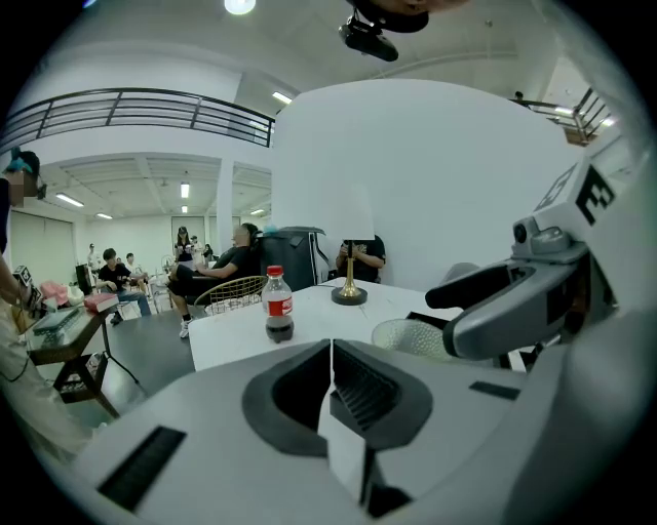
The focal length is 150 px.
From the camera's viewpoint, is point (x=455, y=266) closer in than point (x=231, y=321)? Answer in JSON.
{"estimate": false}
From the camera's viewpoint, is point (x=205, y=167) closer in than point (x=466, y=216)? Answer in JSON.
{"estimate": false}
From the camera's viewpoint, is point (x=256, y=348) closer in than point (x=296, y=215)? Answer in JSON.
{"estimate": true}
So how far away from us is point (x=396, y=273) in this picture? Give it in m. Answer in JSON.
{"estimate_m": 1.413}
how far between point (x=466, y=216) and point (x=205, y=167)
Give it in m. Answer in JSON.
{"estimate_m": 3.830}
